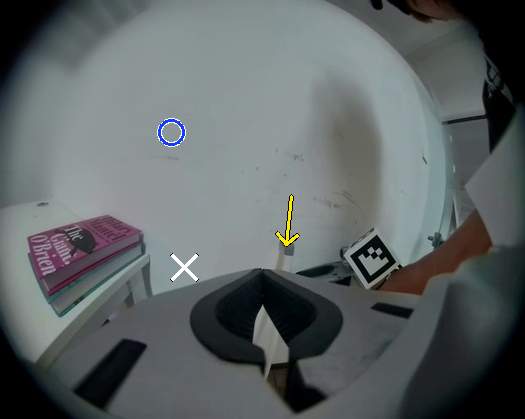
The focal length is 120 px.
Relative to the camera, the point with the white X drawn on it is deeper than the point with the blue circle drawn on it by 5.5 centimetres.
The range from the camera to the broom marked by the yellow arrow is 29.2 centimetres.
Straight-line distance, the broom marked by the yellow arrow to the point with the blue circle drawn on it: 38.0 centimetres.
